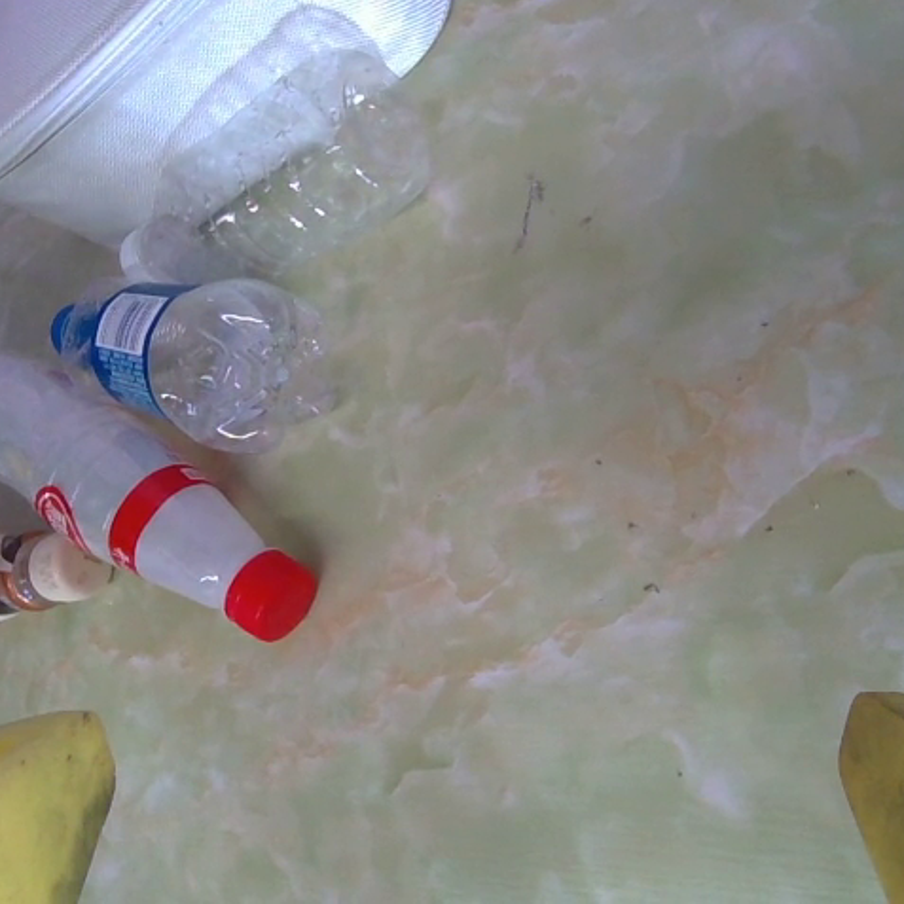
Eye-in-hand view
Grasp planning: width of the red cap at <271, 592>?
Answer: ~29 mm.
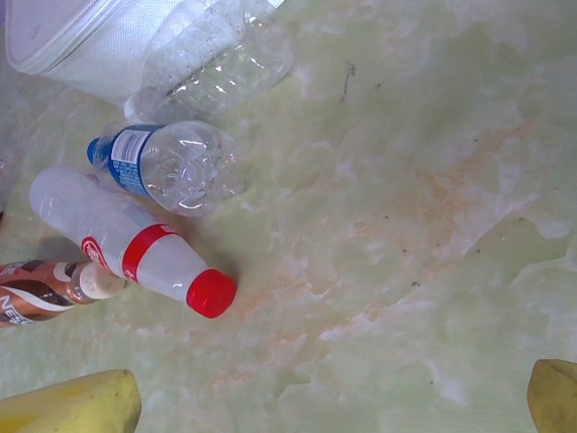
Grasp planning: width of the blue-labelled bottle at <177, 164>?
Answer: ~56 mm.
